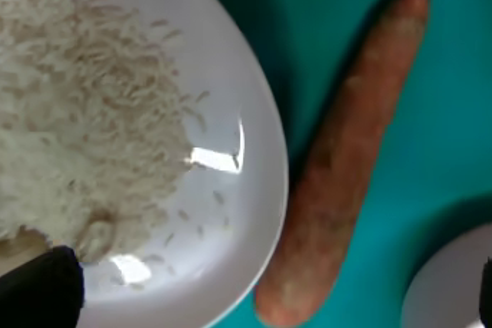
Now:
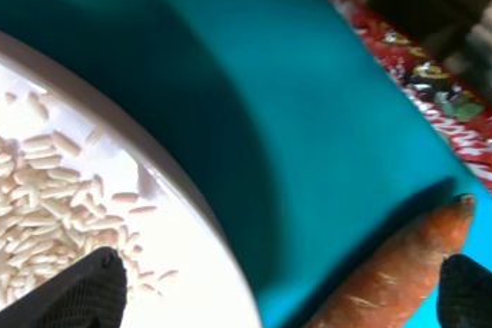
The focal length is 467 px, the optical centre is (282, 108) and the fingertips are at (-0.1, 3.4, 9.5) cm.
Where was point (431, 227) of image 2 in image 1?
[399, 6]
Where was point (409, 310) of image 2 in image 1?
[393, 77]
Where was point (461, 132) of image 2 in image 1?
out of view
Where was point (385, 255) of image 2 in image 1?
[370, 41]
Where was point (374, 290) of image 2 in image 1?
[363, 67]
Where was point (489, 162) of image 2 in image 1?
out of view
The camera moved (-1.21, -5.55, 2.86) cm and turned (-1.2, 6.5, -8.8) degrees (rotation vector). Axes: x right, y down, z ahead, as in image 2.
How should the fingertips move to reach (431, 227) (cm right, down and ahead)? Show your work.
Same point in image 1: (399, 6)
Lens distortion: small
Without the rotation = (399, 6) rotated by (1.2, -6.5, 8.8) degrees = (359, 13)
Shift in y = 13 − 227 = -214 px
Pixels from centre = 13 − 108 = -95 px
Depth = (focal length × move down − pixels from centre × move ahead) / shift = (467 × (-5.55) − (-95) × 2.86) / (-214) = (-2591.85 − (-271.7)) / (-214) = -2320.15 / (-214) = 10.8 cm
Right of the camera = (x − centre x) × depth / focal length = (431 − 282) × 10.8 / 467 = 3.4 cm
Down from the camera = (y − centre y) × depth / focal length = (227 − 108) × 10.8 / 467 = 2.8 cm
From the fingertips = (right, down, depth) − fingertips = (3.4, 2.8, 10.8) − (-0.1, 3.4, 9.5) = (3.5, -0.6, 1.3) cm
If I closed now, would that point be between the fingertips? maybe
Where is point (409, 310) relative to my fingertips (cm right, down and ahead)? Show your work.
Same point in image 1: (393, 77)
Lens distortion: small
Without the rotation = (393, 77) rotated by (1.2, -6.5, 8.8) degrees = (343, 81)
Shift in y = 81 − 310 = -229 px
Pixels from centre = 81 − 108 = -27 px
Depth = (focal length × move down − pixels from centre × move ahead) / shift = (467 × (-5.55) − (-27) × 2.86) / (-229) = (-2591.85 − (-77.22)) / (-229) = -2514.63 / (-229) = 11.0 cm
Right of the camera = (x − centre x) × depth / focal length = (409 − 282) × 11.0 / 467 = 3.0 cm
Down from the camera = (y − centre y) × depth / focal length = (310 − 108) × 11.0 / 467 = 4.8 cm
From the fingertips = (right, down, depth) − fingertips = (3.0, 4.8, 11.0) − (-0.1, 3.4, 9.5) = (3.1, 1.4, 1.5) cm
If I closed now, would that point be between the fingertips? no
